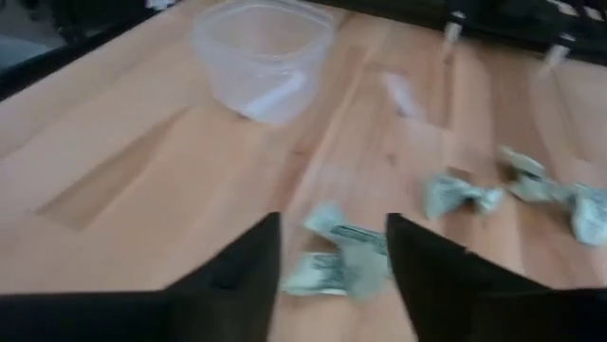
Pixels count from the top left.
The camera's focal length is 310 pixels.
[request] fingertips to the crumpled packet seen at <340, 258>, forward component along the tool axis only?
[reply] 37 mm
[request] Hey, is the hand aimed at the crumpled packet seen at <340, 258> to within about 20 mm? (Y/N)
[reply] N
